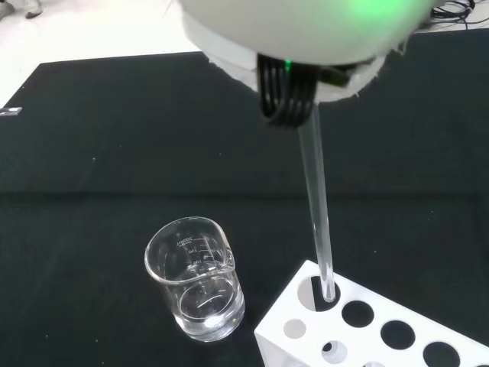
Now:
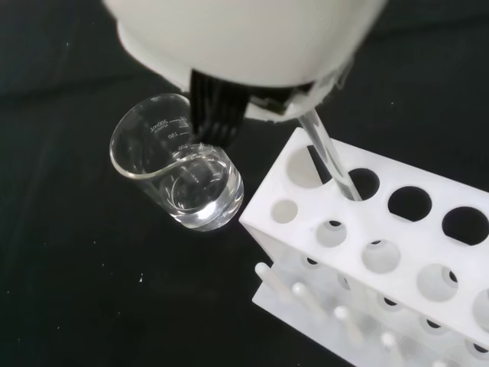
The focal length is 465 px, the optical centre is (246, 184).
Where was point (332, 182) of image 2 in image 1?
[336, 308]
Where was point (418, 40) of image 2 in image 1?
[397, 205]
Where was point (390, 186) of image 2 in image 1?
[382, 318]
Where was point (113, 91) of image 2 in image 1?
[132, 204]
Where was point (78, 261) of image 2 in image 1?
[77, 357]
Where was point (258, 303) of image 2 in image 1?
out of view
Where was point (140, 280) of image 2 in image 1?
out of view
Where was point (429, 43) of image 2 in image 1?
[406, 208]
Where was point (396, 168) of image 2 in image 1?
[387, 304]
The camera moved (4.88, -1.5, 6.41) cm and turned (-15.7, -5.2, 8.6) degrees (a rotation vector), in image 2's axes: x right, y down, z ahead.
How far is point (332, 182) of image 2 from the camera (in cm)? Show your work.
Match in image 1: (336, 308)
Lens distortion: small
With the camera's turn undone = (336, 308) rotated by (15.7, 5.2, -8.6) degrees = (385, 162)
Disparity in x = 385 − 332 = 53 px
Pixels from centre = 385 − 246 = 139 px
Depth = (focal length × move right − pixels from centre × move ahead) ÷ disparity = (465 × 4.88 − 139 × 6.41) ÷ 53 = (2269.2 − 890.99) ÷ 53 = 1378.21 ÷ 53 = 26.0 cm
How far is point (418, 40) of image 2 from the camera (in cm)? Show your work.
Match in image 1: (397, 205)
Lens distortion: small
With the camera's turn undone = (397, 205) rotated by (15.7, 5.2, -8.6) degrees = (443, 46)
Disparity in x = 443 − 418 = 25 px
Pixels from centre = 443 − 246 = 197 px
Depth = (focal length × move right − pixels from centre × move ahead) ÷ disparity = (465 × 4.88 − 197 × 6.41) ÷ 25 = (2269.2 − 1262.77) ÷ 25 = 1006.43 ÷ 25 = 40.3 cm
